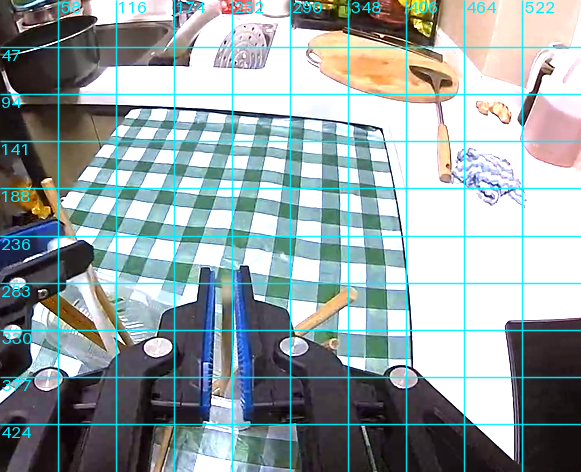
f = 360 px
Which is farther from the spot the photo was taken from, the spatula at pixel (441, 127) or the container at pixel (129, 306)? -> the spatula
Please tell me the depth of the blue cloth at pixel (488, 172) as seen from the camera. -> roughly 438mm
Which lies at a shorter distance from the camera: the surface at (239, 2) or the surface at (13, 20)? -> the surface at (13, 20)
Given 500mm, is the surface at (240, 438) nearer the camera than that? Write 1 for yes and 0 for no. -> 1
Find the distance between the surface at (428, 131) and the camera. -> roughly 540mm
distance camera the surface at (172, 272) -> roughly 394mm
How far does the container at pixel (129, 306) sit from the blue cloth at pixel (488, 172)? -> roughly 491mm
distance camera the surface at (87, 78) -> roughly 587mm
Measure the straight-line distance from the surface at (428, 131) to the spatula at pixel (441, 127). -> roughly 32mm
